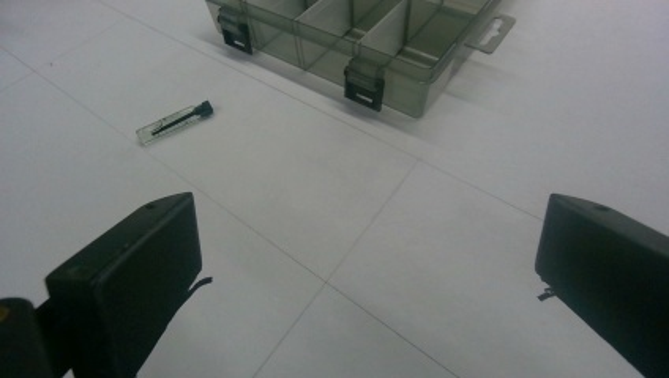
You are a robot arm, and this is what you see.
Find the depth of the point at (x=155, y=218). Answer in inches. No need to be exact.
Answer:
Around 3 inches.
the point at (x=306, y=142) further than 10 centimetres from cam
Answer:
Yes.
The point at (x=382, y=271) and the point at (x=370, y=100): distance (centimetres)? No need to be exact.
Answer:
Around 11 centimetres.
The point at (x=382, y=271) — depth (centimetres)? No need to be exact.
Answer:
Around 17 centimetres.
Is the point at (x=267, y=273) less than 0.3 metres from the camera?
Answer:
Yes.
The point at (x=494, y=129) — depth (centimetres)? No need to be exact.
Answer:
Around 22 centimetres.
